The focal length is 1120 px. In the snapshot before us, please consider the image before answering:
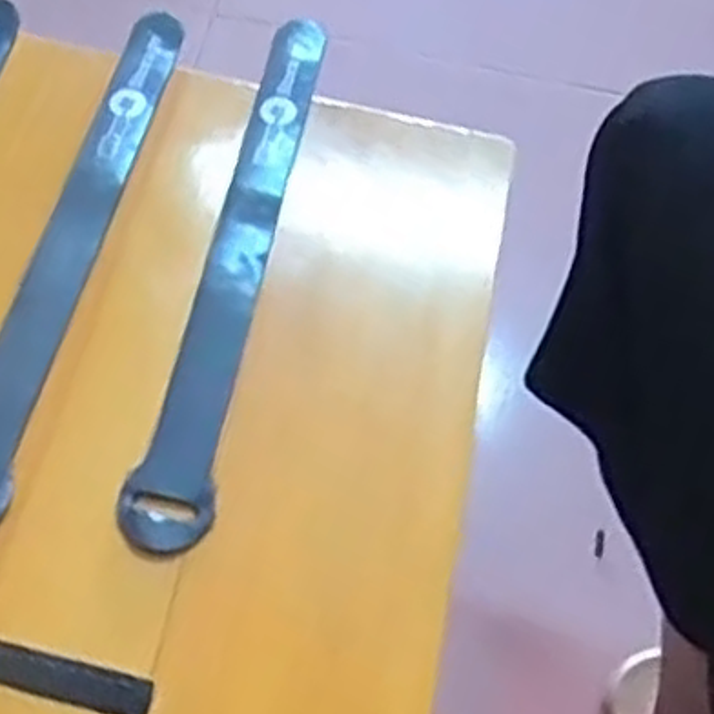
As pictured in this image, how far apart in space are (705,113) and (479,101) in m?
0.988

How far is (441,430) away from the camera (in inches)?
13.91

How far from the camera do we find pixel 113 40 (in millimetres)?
1518

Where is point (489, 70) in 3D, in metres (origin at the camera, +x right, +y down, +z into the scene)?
(0.173, -0.374, 1.440)

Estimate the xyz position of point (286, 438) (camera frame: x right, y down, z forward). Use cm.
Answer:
(-2.2, 2.4, 34.6)

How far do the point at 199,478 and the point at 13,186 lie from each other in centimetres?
11.8

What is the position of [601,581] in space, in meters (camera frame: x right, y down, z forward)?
(0.179, 0.162, 0.872)

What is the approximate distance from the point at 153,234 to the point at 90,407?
6.3 cm

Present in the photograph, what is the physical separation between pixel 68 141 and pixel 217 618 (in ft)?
0.544

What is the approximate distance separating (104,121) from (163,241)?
0.053 meters

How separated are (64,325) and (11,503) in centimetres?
5.9

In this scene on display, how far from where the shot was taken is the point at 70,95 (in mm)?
381

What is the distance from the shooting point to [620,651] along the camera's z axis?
85.6 cm

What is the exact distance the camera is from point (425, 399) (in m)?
0.359

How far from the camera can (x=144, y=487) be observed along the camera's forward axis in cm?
33.3

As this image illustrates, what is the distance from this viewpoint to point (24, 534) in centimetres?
32.4

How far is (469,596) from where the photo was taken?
33.67 inches

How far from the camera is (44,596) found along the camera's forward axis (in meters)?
0.318
